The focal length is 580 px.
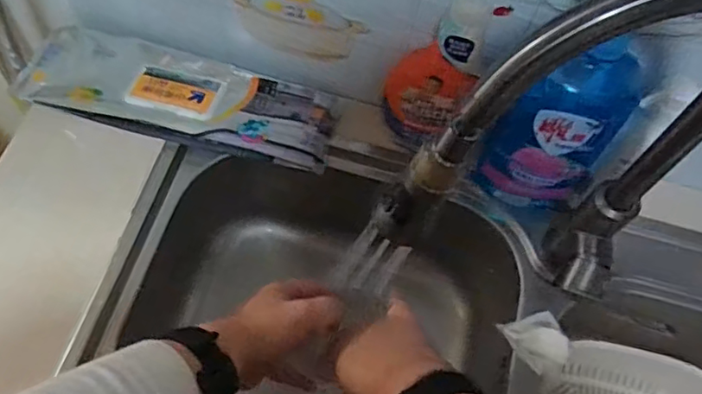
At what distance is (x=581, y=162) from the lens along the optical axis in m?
0.549

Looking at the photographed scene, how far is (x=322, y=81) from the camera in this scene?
641 millimetres

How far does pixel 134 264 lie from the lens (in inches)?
23.32

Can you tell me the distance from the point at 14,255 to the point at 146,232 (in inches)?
6.02

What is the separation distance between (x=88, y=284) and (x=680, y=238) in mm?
649

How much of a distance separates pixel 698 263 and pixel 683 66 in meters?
0.259

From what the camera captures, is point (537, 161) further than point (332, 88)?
No

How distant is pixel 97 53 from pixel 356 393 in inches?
19.48

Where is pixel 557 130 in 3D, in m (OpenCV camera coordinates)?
(0.178, -0.057, 0.518)

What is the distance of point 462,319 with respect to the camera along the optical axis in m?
0.751

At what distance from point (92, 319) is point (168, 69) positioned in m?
0.280

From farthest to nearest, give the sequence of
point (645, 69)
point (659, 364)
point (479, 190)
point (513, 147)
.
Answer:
point (659, 364) > point (479, 190) > point (513, 147) > point (645, 69)

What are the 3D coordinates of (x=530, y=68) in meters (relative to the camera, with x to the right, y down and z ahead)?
(0.091, -0.066, 0.304)

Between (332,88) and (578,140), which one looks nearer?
(578,140)

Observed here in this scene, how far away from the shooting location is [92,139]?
647 mm

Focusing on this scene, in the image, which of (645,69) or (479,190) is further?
(479,190)

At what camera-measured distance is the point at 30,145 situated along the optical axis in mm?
629

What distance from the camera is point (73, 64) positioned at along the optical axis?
658mm

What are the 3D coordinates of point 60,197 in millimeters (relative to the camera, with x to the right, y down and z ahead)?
(-329, 0, 638)

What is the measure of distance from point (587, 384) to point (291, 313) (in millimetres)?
459

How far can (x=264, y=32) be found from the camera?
61.8 cm

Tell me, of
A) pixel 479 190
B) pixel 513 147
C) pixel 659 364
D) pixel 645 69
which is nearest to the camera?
pixel 645 69

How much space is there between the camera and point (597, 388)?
28.72 inches
